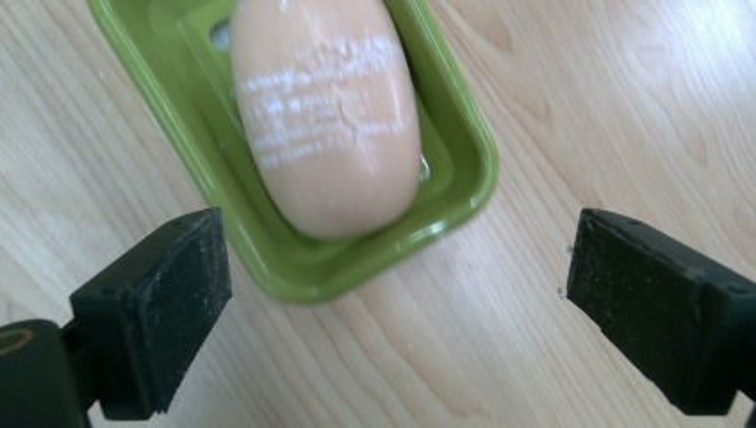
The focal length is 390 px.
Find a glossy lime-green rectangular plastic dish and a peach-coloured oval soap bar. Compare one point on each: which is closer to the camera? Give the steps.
Glossy lime-green rectangular plastic dish: at (305, 270), depth ≈ 13.9 cm
Peach-coloured oval soap bar: at (318, 63), depth ≈ 11.7 cm
Depths: 11.7 < 13.9
Answer: peach-coloured oval soap bar
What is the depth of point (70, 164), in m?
0.145
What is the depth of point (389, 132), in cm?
12.3
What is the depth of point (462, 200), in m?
0.133
